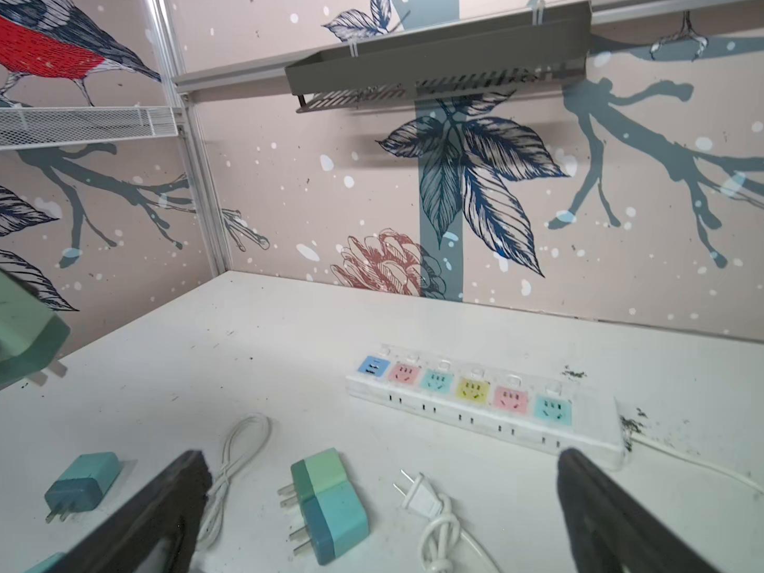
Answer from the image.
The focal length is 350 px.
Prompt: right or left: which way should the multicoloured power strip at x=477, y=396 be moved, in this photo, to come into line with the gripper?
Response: left

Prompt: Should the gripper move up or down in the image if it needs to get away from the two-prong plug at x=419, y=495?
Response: up

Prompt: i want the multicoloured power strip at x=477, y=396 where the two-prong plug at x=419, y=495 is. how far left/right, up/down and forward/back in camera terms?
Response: left by 75 mm, then down by 49 mm, then back by 90 mm

